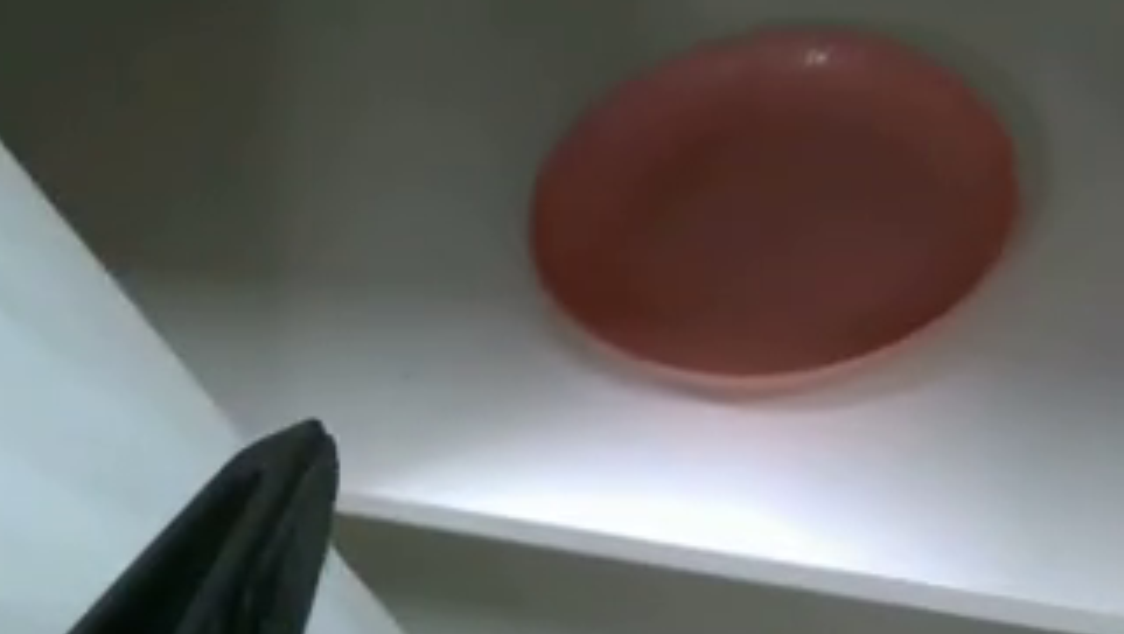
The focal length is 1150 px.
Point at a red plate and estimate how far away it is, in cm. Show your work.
Pixel: (775, 201)
Edges: (538, 263), (1013, 144)
Size in the image = sqrt((1013 - 538)^2 + (263 - 144)^2) = 490 px
Real size ≈ 15.7 cm
Depth = focal length * real size / size in the image = 1150 * 15.7 / 490 = 36.8 cm
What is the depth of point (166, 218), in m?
0.445
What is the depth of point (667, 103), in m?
0.407
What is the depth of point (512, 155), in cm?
41.9
